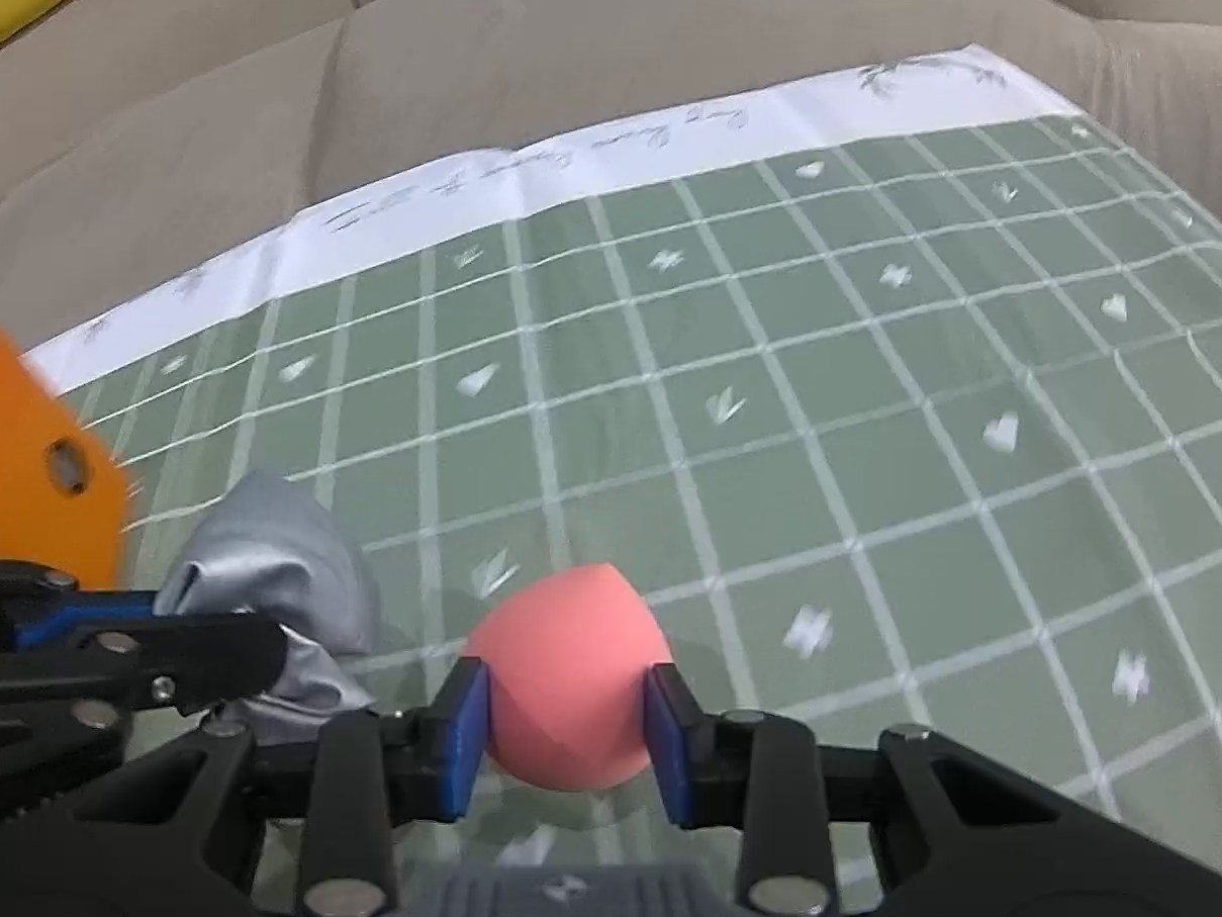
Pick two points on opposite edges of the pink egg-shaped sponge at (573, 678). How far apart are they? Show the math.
True size ≈ 4.6 cm
Endpoints: (548, 577), (602, 788)
Size in the image = √((602 - 548)² + (788 - 577)²) = 218 px
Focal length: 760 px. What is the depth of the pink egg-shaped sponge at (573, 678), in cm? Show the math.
Distance from the camera = focal length × true size / size in the image = 760 × 4.6 / 218 = 16.0 cm
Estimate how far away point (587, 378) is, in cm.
29.0
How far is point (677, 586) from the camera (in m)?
0.228
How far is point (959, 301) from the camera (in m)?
0.270
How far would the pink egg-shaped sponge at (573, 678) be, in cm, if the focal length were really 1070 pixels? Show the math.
Distance from the camera = focal length × true size / size in the image = 1070 × 4.6 / 218 = 22.6 cm
